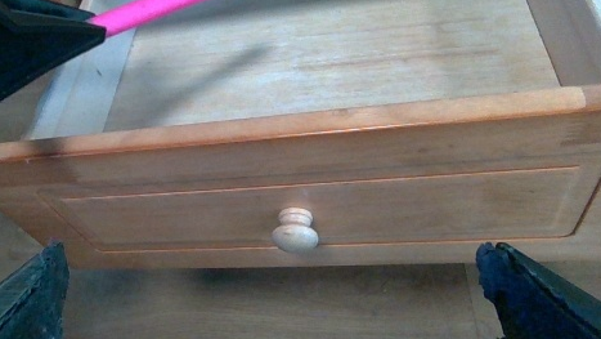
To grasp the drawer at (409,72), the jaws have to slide right.
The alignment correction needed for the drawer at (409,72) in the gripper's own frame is 12.2 cm right and 7.1 cm down.
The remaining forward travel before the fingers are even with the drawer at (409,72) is 26.3 cm.
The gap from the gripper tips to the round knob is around 17.1 cm.
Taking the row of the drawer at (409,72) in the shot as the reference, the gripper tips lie below it.
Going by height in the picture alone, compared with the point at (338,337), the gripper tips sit higher.
